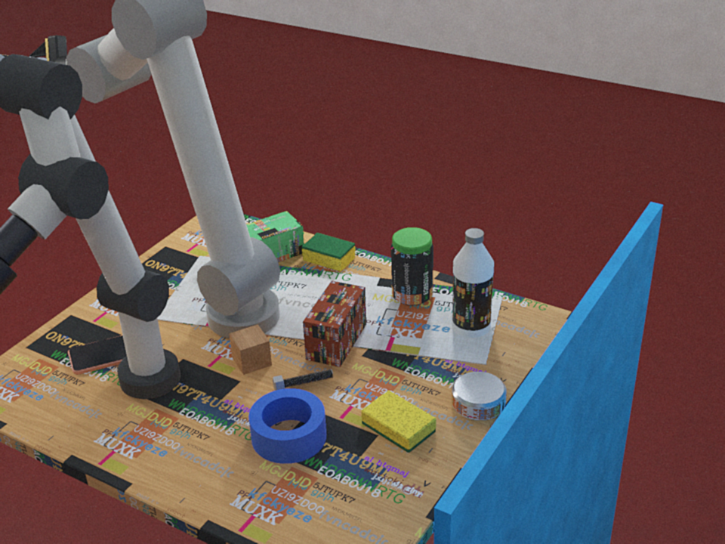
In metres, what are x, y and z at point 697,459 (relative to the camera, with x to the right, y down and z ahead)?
(0.865, 0.483, 2.579)

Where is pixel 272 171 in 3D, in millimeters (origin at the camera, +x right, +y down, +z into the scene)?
(-358, -400, 3959)

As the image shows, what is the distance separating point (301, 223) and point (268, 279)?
6.230ft

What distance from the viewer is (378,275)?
74.74 inches

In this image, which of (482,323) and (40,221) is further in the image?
(482,323)

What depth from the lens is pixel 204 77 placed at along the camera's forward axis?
4766 millimetres

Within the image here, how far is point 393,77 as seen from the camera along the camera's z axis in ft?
15.396

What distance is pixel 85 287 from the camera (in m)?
3.322

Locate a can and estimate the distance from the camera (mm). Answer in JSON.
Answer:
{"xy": [479, 396], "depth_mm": 1550}

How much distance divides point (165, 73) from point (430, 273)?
58.0 cm

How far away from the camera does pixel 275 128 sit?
428.2cm

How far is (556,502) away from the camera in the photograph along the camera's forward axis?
4.938 feet

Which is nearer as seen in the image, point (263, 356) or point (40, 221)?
point (40, 221)

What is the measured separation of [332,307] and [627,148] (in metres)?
2.659

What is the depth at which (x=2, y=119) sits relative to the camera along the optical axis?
4448mm

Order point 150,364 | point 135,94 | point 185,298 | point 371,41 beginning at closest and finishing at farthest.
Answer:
1. point 150,364
2. point 185,298
3. point 135,94
4. point 371,41

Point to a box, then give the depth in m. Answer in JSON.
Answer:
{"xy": [334, 323], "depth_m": 1.635}

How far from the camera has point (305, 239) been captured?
2015mm

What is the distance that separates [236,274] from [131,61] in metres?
0.388
